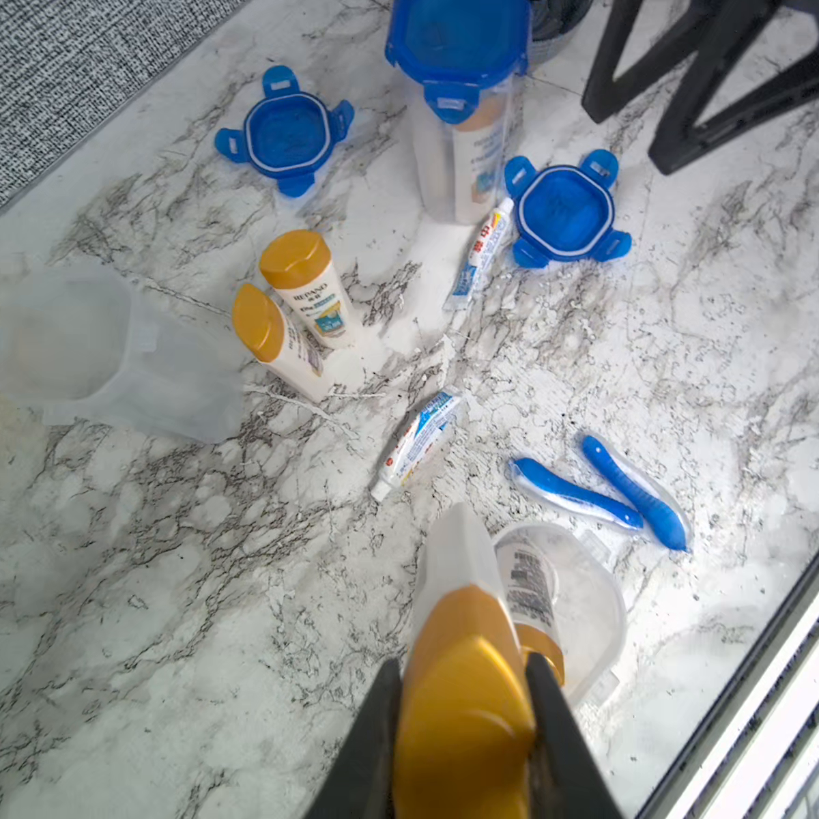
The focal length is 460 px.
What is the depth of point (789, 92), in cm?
15.5
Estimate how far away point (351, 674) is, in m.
0.327
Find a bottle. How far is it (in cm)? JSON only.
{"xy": [266, 328], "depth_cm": 26.1}
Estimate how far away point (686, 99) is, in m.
0.162
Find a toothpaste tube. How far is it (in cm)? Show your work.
Pixel: (439, 411)
Edge pixels: (373, 496), (453, 392)
Size in the image = sqrt((453 - 373)**2 + (496 - 392)**2) = 131 px
Actual size ~ 9.6 cm
Depth = focal length * actual size / size in the image = 460 * 9.6 / 131 = 33.7 cm
